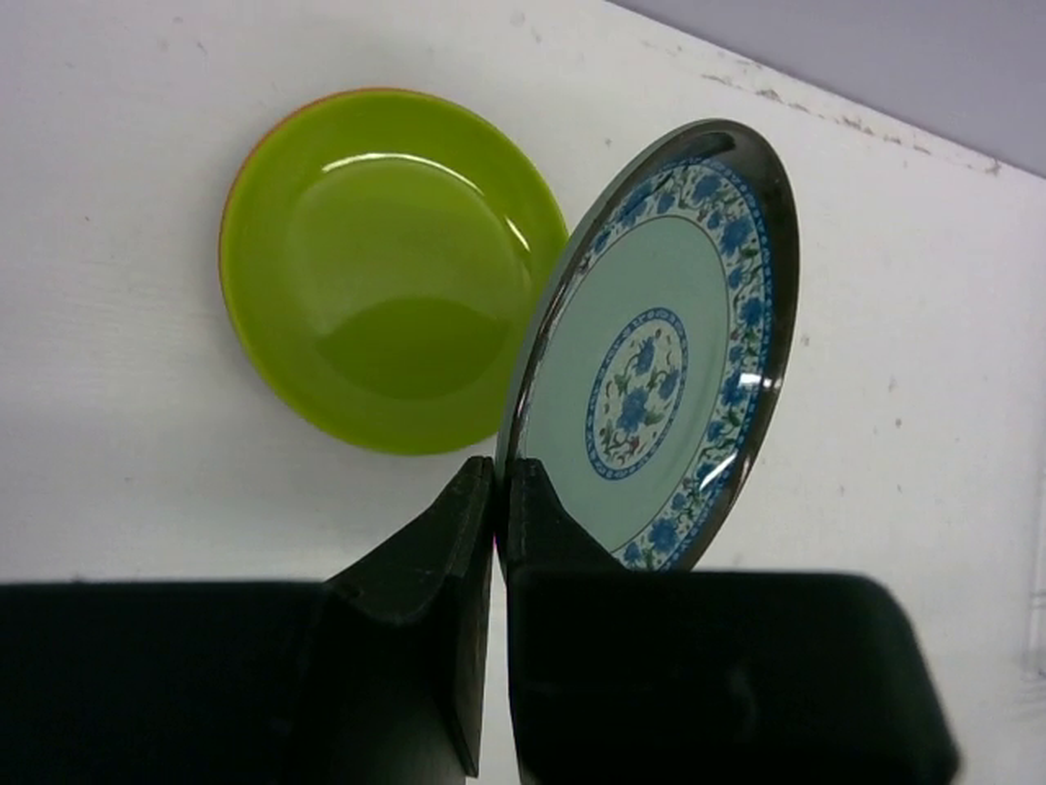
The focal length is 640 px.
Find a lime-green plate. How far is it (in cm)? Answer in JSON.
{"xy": [394, 236], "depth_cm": 27.8}
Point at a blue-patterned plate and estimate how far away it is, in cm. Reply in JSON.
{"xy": [656, 352], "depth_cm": 18.2}
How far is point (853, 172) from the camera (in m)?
0.413
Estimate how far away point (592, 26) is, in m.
0.328
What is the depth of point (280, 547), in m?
0.274
